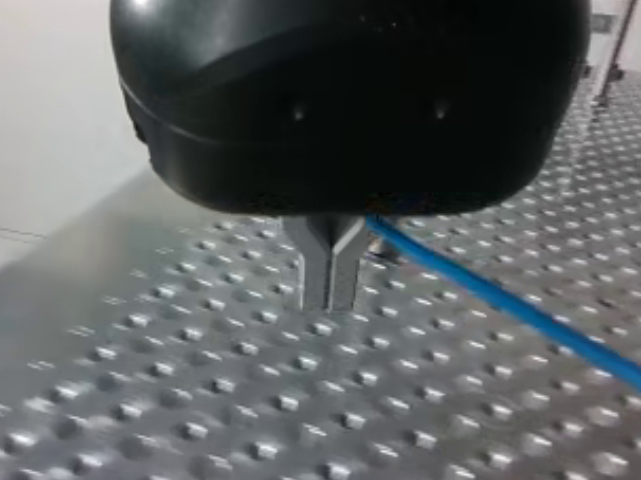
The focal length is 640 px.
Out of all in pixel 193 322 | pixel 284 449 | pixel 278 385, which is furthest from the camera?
pixel 193 322

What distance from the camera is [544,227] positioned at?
315 millimetres

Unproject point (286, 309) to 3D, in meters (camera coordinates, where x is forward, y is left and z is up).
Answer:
(0.230, 0.012, -0.025)

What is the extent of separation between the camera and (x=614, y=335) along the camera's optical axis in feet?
0.777

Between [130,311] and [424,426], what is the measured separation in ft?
0.345

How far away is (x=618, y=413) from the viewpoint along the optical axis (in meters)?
0.198

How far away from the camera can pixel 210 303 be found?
0.754 ft

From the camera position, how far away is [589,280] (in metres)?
0.271

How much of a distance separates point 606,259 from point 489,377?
11.5cm

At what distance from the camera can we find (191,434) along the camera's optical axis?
17.1cm

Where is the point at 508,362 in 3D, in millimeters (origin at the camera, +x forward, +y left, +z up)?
(215, -62, -40)

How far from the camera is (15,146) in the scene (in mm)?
1452

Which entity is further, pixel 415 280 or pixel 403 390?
pixel 415 280

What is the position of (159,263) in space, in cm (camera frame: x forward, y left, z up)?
(24.9, 6.3, -0.9)

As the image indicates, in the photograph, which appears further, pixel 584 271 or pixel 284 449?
pixel 584 271

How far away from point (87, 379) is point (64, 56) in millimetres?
1296

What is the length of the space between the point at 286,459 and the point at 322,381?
3.4cm

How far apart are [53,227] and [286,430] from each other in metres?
1.496

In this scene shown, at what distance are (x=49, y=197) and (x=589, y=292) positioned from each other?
1443 mm

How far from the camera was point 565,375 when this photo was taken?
213 millimetres

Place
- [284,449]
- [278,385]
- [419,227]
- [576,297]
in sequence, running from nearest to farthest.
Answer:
[284,449]
[278,385]
[576,297]
[419,227]

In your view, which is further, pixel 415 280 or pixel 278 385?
pixel 415 280

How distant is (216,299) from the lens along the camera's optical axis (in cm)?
23.1
